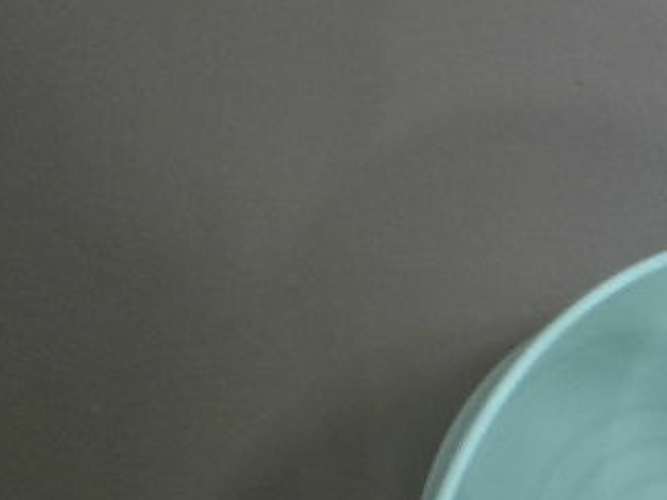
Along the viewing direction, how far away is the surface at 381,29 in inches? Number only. 7.4
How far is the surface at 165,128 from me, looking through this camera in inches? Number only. 7.2
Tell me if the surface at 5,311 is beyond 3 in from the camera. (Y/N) Y
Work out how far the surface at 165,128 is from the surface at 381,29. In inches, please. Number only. 1.8
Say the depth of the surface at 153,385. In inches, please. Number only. 7.2
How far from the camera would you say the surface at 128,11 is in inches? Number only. 7.2
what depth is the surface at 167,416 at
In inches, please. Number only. 7.2
